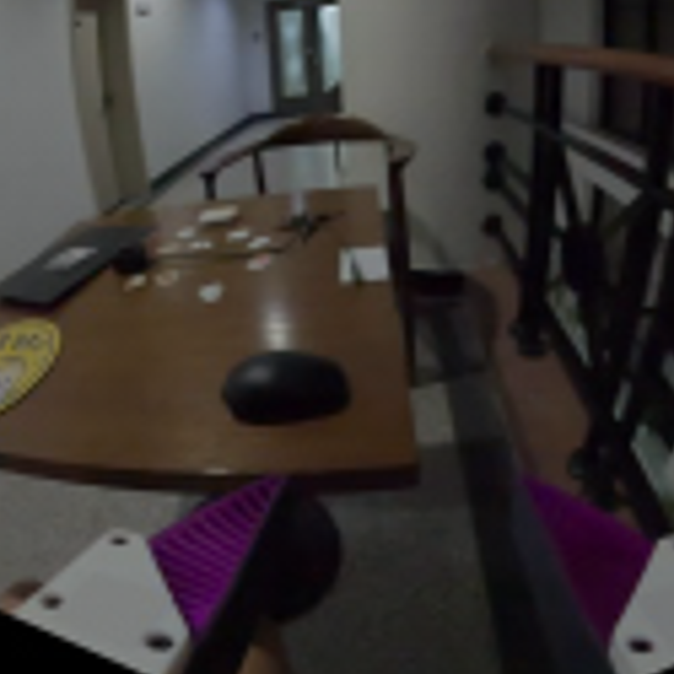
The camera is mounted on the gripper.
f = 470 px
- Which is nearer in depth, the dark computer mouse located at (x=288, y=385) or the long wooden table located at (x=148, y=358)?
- The dark computer mouse
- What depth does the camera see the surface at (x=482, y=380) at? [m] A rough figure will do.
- 1.62 m
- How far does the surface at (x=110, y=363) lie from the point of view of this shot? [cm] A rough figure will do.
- 49 cm
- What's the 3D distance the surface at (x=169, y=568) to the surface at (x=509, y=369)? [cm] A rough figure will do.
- 140 cm
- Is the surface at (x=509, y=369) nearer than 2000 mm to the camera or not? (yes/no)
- Yes
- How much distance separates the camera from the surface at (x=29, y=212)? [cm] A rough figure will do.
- 227 cm
